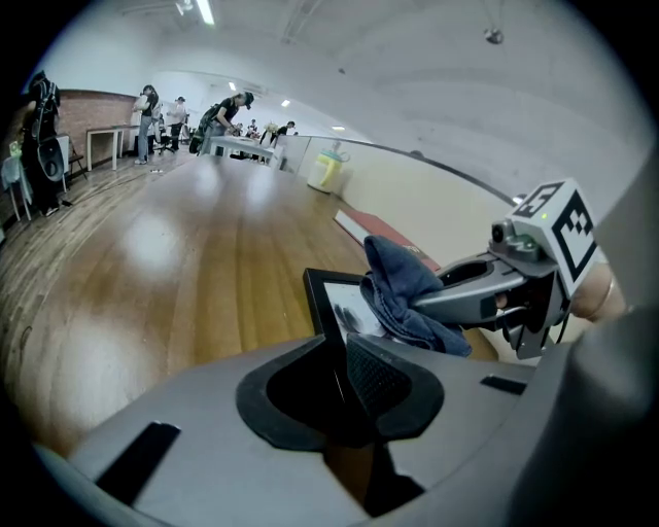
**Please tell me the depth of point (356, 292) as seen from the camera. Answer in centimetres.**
roughly 17.0 cm

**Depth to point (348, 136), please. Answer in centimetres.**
roughly 409.0 cm

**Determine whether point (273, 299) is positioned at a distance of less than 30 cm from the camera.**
yes

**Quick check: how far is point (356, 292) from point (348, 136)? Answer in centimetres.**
roughly 556.1 cm

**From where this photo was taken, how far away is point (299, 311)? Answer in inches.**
roughly 5.2 in

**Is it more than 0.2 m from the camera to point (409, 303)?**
no

